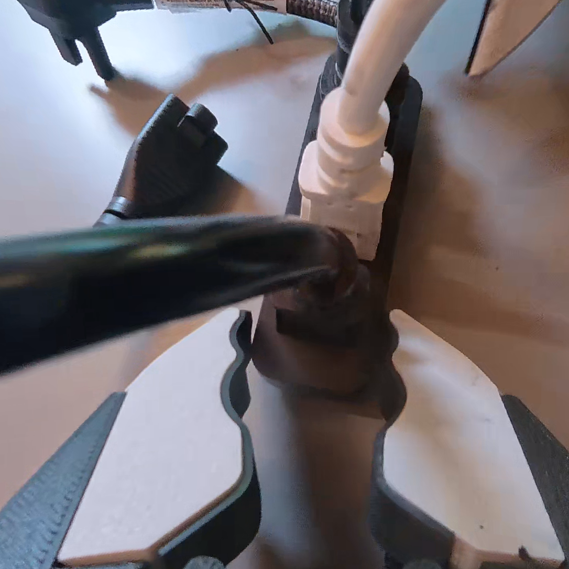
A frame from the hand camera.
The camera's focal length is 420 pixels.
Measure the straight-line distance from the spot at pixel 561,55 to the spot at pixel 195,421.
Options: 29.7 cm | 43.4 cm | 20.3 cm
20.3 cm
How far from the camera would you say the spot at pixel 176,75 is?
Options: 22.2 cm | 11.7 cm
22.2 cm
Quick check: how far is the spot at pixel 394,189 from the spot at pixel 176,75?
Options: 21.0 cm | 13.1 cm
13.1 cm
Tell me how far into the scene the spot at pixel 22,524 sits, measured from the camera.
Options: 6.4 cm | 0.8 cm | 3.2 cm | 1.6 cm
6.4 cm
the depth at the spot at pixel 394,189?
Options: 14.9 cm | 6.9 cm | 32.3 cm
14.9 cm
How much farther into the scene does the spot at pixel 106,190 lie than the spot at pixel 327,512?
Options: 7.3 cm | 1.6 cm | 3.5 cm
7.3 cm
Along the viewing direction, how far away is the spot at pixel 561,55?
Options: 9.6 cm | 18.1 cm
18.1 cm
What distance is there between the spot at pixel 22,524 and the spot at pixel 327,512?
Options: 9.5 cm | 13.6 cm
9.5 cm
